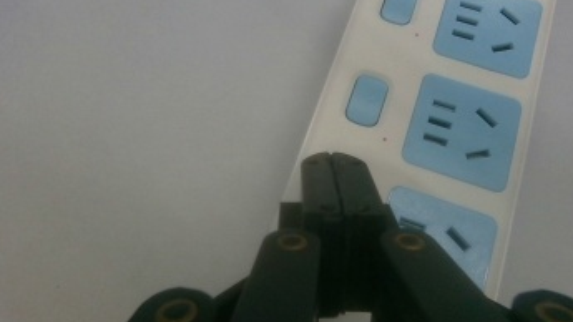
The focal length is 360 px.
Prompt: What's the camera's distance to the power strip at (424, 110)?
Response: 0.121 metres

Prompt: Planning a pinch grasp on the small blue switch at (371, 88): how wide is it?
Response: 0.011 metres

Prompt: The small blue switch at (371, 88) — depth?
Response: 0.124 metres

